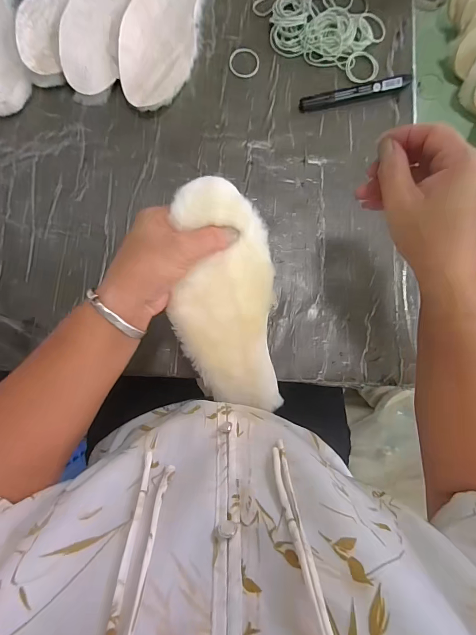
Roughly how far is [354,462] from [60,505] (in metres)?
0.869

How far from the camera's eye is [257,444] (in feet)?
0.929

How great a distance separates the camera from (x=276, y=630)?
178mm

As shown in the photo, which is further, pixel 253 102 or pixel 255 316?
pixel 253 102

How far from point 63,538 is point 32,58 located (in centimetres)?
54.5

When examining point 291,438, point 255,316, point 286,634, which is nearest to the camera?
point 286,634

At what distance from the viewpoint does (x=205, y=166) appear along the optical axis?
447 mm

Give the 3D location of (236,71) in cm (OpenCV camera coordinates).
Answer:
(-0.2, -33.3, 45.8)

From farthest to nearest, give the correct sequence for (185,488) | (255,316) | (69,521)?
(255,316)
(185,488)
(69,521)

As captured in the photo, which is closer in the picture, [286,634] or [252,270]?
[286,634]

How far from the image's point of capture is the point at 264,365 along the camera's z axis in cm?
35.9

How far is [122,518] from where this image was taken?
218mm

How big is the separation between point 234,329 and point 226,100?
1.084ft

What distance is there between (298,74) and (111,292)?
0.405 metres

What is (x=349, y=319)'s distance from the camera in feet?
1.373

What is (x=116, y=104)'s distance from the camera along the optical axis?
0.449 m

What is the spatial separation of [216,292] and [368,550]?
21.4cm

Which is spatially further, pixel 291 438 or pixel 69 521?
pixel 291 438

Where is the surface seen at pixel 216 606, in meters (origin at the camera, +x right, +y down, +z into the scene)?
(-0.012, 0.160, 0.187)

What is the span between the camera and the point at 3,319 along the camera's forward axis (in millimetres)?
420

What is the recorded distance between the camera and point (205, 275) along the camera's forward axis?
11.73 inches

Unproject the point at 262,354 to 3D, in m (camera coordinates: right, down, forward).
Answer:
(0.025, 0.038, 0.349)
